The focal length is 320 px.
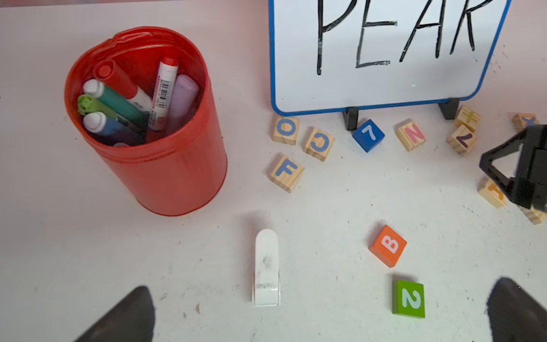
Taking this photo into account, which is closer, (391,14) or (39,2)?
(391,14)

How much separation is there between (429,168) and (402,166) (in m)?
0.036

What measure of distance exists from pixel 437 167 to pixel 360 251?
153 millimetres

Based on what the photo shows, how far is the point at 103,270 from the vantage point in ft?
1.139

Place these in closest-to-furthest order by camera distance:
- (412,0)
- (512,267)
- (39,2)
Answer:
(412,0), (512,267), (39,2)

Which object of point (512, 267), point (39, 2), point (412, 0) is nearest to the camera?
point (412, 0)

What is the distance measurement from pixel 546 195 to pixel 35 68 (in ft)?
1.868

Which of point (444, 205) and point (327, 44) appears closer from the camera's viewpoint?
point (327, 44)

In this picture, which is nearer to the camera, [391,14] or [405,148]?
[391,14]

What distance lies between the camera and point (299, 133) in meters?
0.412

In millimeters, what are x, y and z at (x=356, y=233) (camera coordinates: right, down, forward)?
(97, 65, 370)

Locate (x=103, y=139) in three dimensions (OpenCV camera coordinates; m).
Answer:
(-0.132, -0.025, 0.269)

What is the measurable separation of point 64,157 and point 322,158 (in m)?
0.293

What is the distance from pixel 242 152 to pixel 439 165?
0.257 metres

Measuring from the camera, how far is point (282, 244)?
363 millimetres

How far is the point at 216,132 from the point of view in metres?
0.296

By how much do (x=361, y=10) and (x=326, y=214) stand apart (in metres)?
0.221

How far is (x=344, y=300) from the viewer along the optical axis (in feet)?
1.133

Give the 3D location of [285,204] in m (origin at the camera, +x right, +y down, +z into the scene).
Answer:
(0.016, 0.034, 0.379)

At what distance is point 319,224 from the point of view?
0.373m

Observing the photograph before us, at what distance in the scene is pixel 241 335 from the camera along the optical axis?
332mm

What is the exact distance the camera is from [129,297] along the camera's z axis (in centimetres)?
9.7

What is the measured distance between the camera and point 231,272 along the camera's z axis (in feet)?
1.152
